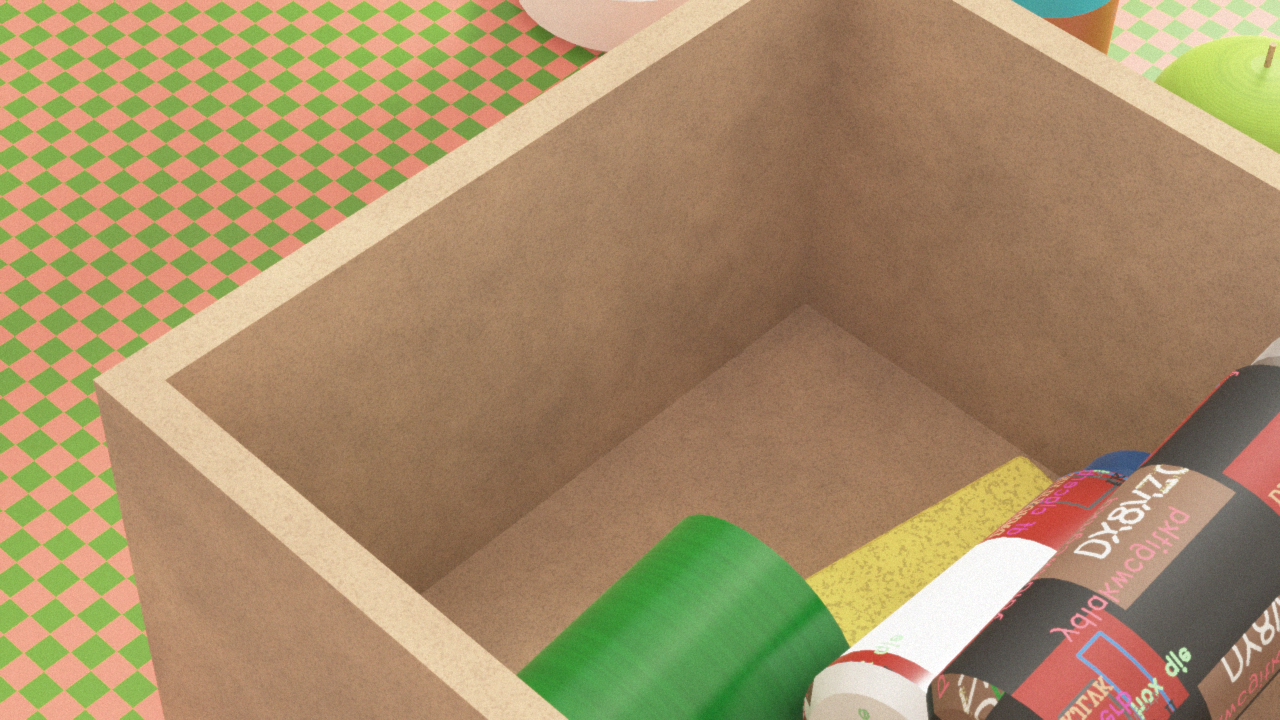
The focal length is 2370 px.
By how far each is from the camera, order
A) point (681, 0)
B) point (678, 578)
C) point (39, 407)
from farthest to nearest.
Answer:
point (681, 0), point (39, 407), point (678, 578)

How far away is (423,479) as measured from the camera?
745 millimetres

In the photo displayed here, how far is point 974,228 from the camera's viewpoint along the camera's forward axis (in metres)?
0.789

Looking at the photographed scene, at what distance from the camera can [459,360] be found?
723 mm

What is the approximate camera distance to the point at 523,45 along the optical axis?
984 millimetres

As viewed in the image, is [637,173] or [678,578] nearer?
[678,578]

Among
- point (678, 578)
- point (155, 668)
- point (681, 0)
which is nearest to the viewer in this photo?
point (678, 578)

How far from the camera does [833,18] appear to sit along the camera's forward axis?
0.781m

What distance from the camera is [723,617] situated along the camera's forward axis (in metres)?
0.655

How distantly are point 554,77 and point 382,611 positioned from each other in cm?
43.7

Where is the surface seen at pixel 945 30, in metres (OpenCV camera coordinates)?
(0.096, -0.104, 0.748)

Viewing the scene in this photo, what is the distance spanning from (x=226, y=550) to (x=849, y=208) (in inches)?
11.78

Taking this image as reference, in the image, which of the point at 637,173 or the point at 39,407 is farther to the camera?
the point at 39,407

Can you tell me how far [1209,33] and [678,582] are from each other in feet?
1.494

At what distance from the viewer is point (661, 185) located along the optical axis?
75.6 centimetres

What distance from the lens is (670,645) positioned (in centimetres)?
64.9

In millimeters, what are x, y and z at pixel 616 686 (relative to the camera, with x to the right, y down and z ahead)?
(-6, 88, 642)

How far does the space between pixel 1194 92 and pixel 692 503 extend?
0.243 m

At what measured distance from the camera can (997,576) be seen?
65.8 centimetres

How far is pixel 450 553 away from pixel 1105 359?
22.5 centimetres

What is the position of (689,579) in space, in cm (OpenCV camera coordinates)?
(1.4, 6.1, 66.3)

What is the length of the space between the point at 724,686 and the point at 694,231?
19.3 cm

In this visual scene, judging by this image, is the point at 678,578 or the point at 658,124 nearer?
the point at 678,578
